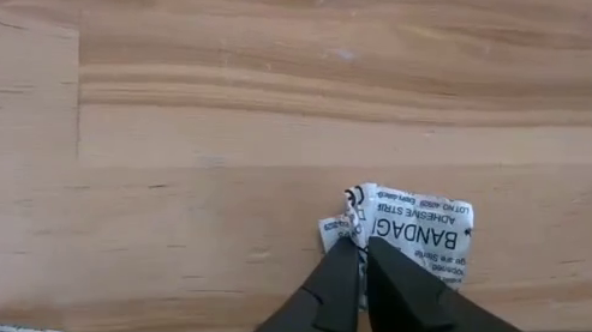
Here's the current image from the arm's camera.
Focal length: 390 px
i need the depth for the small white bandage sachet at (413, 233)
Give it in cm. ~10.1 centimetres
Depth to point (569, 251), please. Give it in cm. ~11.1 centimetres
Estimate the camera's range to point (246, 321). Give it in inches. ~4.1 inches
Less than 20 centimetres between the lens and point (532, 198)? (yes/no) Yes
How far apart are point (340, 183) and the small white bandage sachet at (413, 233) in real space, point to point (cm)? ~2.4 centimetres
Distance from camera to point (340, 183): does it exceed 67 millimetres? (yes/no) Yes
